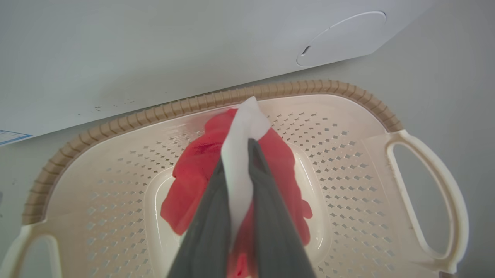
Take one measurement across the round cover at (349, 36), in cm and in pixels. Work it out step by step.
Actual size ≈ 11.2 cm
Opposite edges: (304, 49), (383, 28)
Size in the image = √((383 − 304)² + (49 − 28)²) = 82 px
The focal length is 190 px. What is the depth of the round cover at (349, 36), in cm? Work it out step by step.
Distance = focal length × actual size ÷ size in the image = 190 × 11.2 ÷ 82 = 26.0 cm
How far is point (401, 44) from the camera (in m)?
0.370
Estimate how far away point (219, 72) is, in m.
0.259
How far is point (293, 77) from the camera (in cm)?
33.0
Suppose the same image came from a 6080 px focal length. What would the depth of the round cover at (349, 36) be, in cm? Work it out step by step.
Distance = focal length × actual size ÷ size in the image = 6080 × 11.2 ÷ 82 = 830.4 cm
